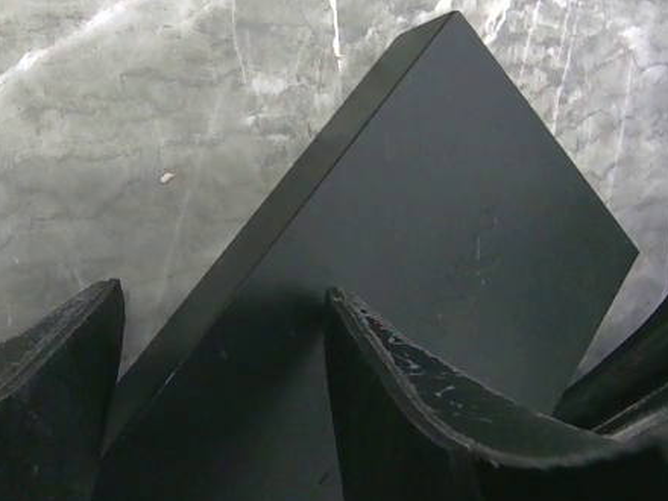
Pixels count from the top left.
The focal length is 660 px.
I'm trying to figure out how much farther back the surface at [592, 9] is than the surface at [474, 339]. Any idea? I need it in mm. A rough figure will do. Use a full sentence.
The extra depth of the surface at [592, 9] over the surface at [474, 339] is 69 millimetres.
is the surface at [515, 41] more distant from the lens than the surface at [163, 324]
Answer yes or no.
yes
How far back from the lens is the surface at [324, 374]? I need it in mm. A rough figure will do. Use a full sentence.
From the lens, the surface at [324, 374] is about 154 millimetres away.
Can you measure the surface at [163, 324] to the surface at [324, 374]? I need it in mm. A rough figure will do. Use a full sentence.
The segment joining the surface at [163, 324] and the surface at [324, 374] has a length of 40 millimetres.
